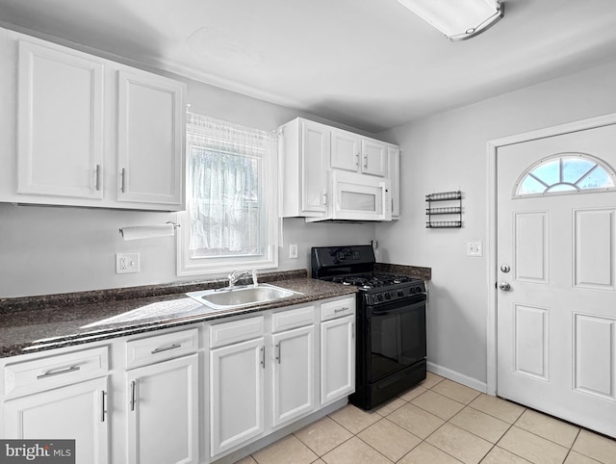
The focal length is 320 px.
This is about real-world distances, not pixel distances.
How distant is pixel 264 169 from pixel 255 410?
1750 millimetres

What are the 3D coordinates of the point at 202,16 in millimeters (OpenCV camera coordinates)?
(-535, -1091, 1622)

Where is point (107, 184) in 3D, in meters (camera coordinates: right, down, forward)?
(-1.05, -0.25, 1.67)

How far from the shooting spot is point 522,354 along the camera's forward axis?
2453mm

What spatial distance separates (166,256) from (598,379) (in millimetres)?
2993

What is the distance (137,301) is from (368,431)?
1.72 m

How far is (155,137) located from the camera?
1.82m

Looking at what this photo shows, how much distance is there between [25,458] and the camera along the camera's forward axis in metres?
1.25

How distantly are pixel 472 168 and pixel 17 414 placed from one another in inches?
125

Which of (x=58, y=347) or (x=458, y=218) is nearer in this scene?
(x=58, y=347)

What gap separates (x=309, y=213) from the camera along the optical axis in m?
2.59

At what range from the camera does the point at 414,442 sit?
6.70 feet

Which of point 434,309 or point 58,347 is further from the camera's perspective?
point 434,309

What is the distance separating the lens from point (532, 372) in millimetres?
2402

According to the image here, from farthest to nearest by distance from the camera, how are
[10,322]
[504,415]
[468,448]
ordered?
[504,415] > [468,448] > [10,322]

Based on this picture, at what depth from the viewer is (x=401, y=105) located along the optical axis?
110 inches

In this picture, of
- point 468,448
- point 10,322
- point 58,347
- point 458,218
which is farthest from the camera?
point 458,218

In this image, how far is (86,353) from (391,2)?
208 cm

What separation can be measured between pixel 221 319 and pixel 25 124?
1.29 meters

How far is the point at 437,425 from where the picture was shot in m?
2.22

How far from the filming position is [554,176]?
2.29 m

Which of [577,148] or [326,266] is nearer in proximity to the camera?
[577,148]

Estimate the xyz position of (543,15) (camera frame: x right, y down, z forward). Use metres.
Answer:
(1.18, -1.08, 1.60)
